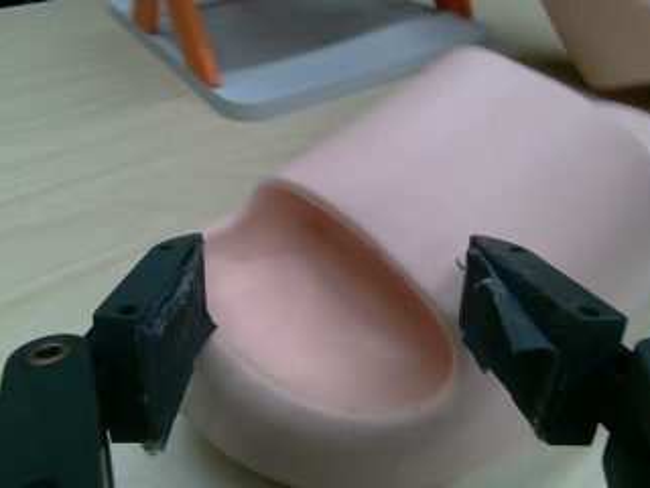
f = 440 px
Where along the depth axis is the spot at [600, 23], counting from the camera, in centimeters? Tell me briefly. The camera depth at the spot at [600, 23] is 28.0 cm.
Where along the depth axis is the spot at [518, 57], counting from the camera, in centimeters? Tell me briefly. The camera depth at the spot at [518, 57] is 35.6 cm.
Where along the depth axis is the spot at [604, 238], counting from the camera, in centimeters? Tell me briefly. The camera depth at the spot at [604, 238] is 15.2 cm.
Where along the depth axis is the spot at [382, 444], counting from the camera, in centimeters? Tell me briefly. The camera depth at the spot at [382, 444] is 9.6 cm.
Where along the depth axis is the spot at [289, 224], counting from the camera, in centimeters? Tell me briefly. The camera depth at the spot at [289, 224] is 15.2 cm.
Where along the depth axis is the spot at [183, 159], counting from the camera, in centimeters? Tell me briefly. The camera depth at the spot at [183, 159] is 23.3 cm.
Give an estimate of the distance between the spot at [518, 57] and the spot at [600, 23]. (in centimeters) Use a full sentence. The vector from the spot at [518, 57] to the spot at [600, 23] has a length of 7.8 cm.
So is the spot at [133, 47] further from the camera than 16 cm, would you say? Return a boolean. True
